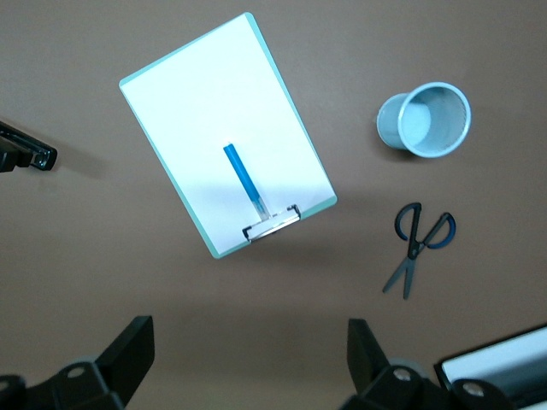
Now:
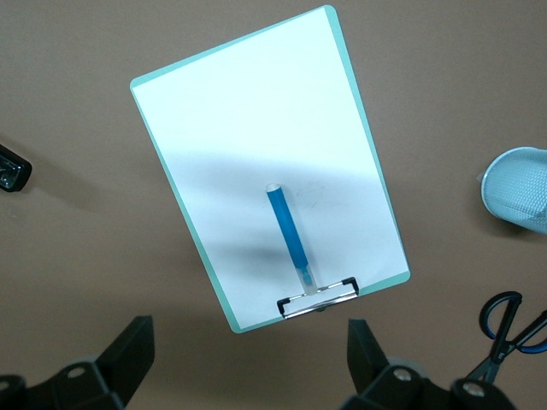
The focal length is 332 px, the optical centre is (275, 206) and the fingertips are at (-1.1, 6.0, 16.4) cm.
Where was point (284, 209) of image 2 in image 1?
[237, 159]
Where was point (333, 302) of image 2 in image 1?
[283, 225]
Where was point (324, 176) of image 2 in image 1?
[261, 131]
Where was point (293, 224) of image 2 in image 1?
[245, 168]
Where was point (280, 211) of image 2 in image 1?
[234, 160]
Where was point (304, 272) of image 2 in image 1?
[258, 204]
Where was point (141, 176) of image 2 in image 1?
[135, 150]
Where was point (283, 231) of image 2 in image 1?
[238, 175]
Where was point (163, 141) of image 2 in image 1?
[147, 123]
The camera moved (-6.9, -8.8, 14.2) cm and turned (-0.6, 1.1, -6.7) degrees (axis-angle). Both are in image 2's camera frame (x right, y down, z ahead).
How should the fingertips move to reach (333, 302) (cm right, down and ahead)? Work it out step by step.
In image 1: (283, 225)
Lens distortion: small
Corrected for the turn = (283, 225) rotated by (0.6, -1.1, 6.7) degrees = (275, 222)
Parallax in y = 222 - 302 = -80 px
Pixels from centre = 222 - 206 = 16 px
Depth = (focal length * move down - pixels from centre * move ahead) / parallax = (332 * (-8.8) - 16 * 14.2) / (-80) = (-2921.6 - 227.2) / (-80) = -3148.8 / (-80) = 39.4 cm
Right of the camera = (x - centre x) * depth / focal length = (333 - 275) * 39.4 / 332 = 6.9 cm
Down from the camera = (y - centre y) * depth / focal length = (302 - 206) * 39.4 / 332 = 11.4 cm
Offset = (right, down, depth) - fingertips = (6.9, 11.4, 39.4) - (-1.1, 6.0, 16.4) = (8.0, 5.4, 23.0) cm
Between the fingers? no
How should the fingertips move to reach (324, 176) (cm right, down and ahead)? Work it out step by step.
In image 1: (261, 131)
Lens distortion: small
Corrected for the turn = (261, 131) rotated by (0.6, -1.1, 6.7) degrees = (264, 126)
Parallax in x = 264 - 324 = -60 px
Pixels from centre = 264 - 275 = -11 px
Depth = (focal length * move right - pixels from centre * move ahead) / parallax = (332 * (-6.9) - (-11) * 14.2) / (-60) = (-2290.8 - (-156.2)) / (-60) = -2134.6 / (-60) = 35.6 cm
Right of the camera = (x - centre x) * depth / focal length = (324 - 275) * 35.6 / 332 = 5.3 cm
Down from the camera = (y - centre y) * depth / focal length = (176 - 206) * 35.6 / 332 = -3.2 cm
Offset = (right, down, depth) - fingertips = (5.3, -3.2, 35.6) - (-1.1, 6.0, 16.4) = (6.4, -9.2, 19.2) cm
Between the fingers? no
